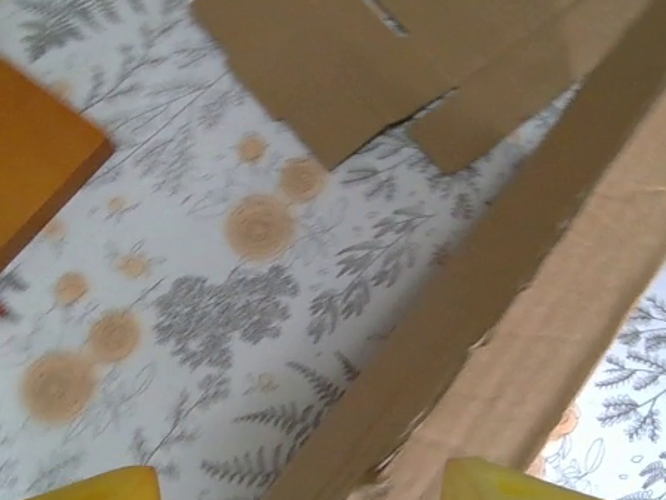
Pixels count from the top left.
Where along the depth axis is the surface at (300, 101), counting from the camera in cm? Roughly is fine. Approximately 38 centimetres
Pick the farther one: the surface at (245, 49) or the surface at (43, 149). The surface at (245, 49)
What's the z-distance of the surface at (312, 143) from the camera in cm? Roughly is fine. Approximately 37 centimetres
Tell me which of the surface at (5, 328) and the surface at (444, 80) is more distant from the lens. The surface at (444, 80)
The surface at (641, 355) — depth in cm? Roughly is fine. Approximately 35 centimetres
If I drew a straight line from the surface at (312, 143) to the surface at (641, 355), how long would it be in cm? Roughly is fine. Approximately 23 centimetres
